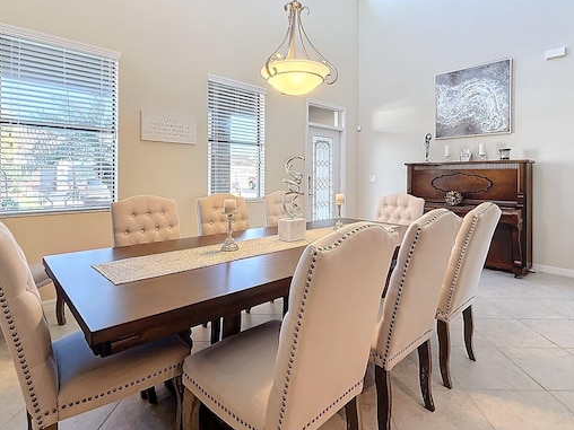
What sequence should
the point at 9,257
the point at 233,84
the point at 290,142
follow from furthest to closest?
the point at 290,142
the point at 233,84
the point at 9,257

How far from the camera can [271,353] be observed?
4.38ft

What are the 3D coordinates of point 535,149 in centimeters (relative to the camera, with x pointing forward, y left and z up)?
(410, -310, 83)

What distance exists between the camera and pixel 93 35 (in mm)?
3039

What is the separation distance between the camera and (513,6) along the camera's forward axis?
411 centimetres

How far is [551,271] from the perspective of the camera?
162 inches

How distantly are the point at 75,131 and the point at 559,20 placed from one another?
5465 mm

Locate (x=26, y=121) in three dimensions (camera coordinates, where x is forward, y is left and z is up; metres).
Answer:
(2.77, 2.20, 0.80)

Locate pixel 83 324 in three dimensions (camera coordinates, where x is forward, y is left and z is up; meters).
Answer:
(1.02, 0.62, -0.33)

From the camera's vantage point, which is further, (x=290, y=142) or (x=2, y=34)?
(x=290, y=142)

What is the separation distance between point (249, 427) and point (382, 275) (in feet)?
2.12

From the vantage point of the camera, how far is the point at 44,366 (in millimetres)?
1134

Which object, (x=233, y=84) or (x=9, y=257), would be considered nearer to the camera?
(x=9, y=257)

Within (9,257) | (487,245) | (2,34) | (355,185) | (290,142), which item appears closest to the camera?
(9,257)

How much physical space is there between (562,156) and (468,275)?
10.3 ft

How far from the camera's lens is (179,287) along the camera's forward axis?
1339 mm

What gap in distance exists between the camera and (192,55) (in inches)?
147

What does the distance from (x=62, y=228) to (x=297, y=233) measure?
2.23 metres

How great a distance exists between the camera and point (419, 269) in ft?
4.62

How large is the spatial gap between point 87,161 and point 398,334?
3.07 meters

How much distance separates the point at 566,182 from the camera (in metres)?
3.92

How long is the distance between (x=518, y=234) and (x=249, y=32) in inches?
164
